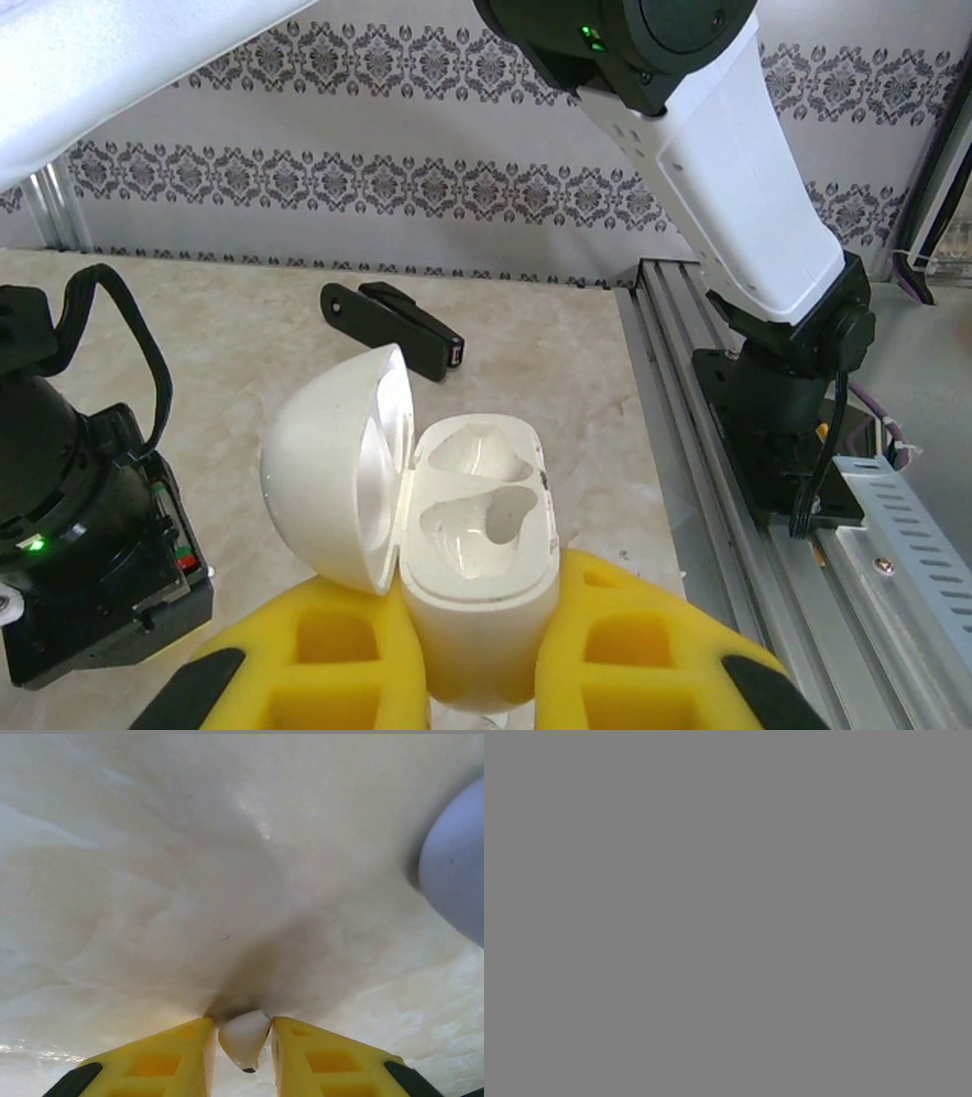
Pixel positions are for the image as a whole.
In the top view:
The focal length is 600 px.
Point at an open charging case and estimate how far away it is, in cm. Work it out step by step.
Pixel: (480, 525)
Endpoints: (309, 384), (544, 623)
Size in the image = sqrt((544 - 309)**2 + (623 - 384)**2) = 335 px
True size ~ 4.2 cm
Distance = focal length * true size / size in the image = 600 * 4.2 / 335 = 7.5 cm
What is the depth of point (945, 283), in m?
0.688
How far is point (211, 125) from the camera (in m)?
0.679
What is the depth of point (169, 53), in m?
0.143
